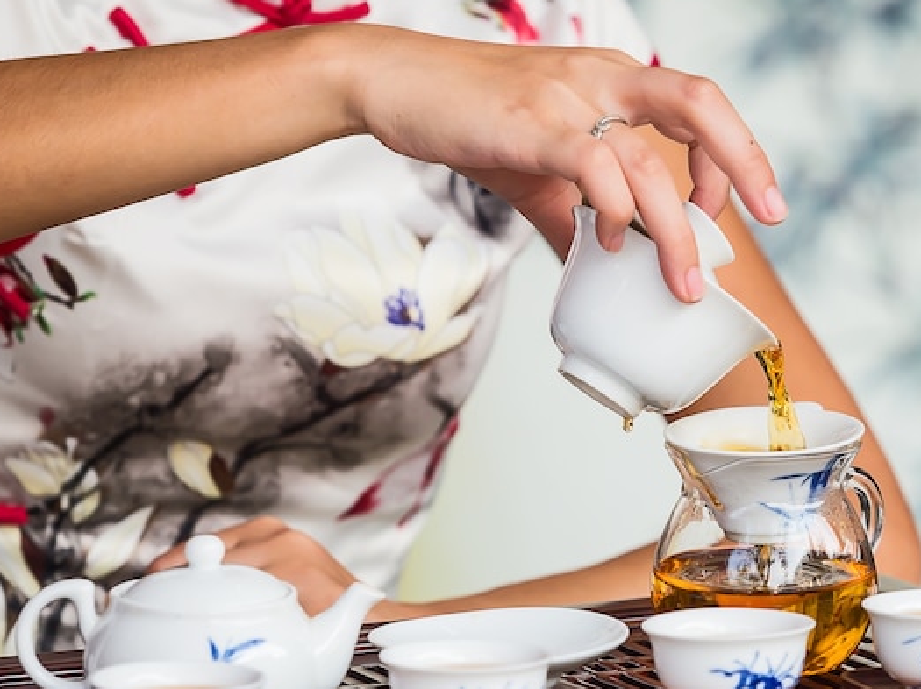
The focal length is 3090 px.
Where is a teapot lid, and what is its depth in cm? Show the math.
Pixel: (207, 582)
Endpoints: (128, 586), (288, 584)
Size in pixels = √((288 − 128)² + (586 − 584)²) = 160 px
True size ≈ 6.2 cm
Distance = focal length × true size / size in pixels = 3090 × 6.2 / 160 = 119.7 cm
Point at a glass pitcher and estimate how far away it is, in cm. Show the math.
Pixel: (772, 523)
Endpoints: (685, 418), (863, 632)
Size in pixels = √((863 − 685)² + (632 − 418)²) = 278 px
True size ≈ 11.8 cm
Distance = focal length × true size / size in pixels = 3090 × 11.8 / 278 = 131.2 cm
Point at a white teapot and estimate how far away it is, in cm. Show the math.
Pixel: (206, 628)
Endpoints: (20, 617), (356, 639)
Size in pixels = √((356 − 20)² + (639 − 617)²) = 337 px
True size ≈ 13.0 cm
Distance = focal length × true size / size in pixels = 3090 × 13.0 / 337 = 119.2 cm
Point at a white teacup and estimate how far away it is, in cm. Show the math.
Pixel: (648, 321)
Endpoints: (556, 293), (776, 344)
Size in pixels = √((776 − 556)² + (344 − 293)²) = 226 px
True size ≈ 9.4 cm
Distance = focal length × true size / size in pixels = 3090 × 9.4 / 226 = 128.5 cm
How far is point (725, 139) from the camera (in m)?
1.34
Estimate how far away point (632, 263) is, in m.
1.29
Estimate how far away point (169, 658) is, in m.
1.17
